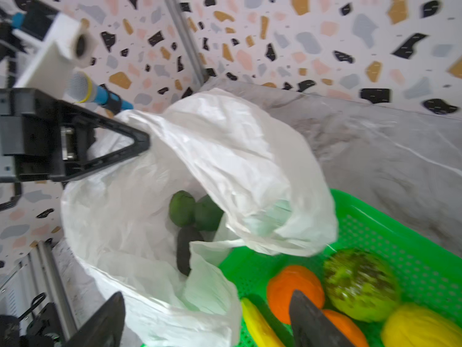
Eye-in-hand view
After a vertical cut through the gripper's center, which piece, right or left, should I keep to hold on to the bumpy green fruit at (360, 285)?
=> right
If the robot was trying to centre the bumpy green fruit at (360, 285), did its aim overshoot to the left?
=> yes
